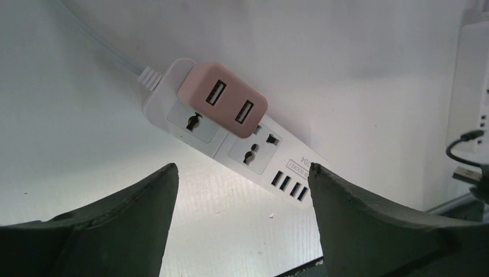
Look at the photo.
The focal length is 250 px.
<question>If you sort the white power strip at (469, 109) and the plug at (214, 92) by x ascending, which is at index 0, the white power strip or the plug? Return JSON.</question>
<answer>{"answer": "the plug"}</answer>
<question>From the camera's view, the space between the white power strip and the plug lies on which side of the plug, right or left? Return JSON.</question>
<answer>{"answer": "right"}</answer>
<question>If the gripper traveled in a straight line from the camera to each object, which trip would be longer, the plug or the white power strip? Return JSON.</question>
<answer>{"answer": "the white power strip"}</answer>
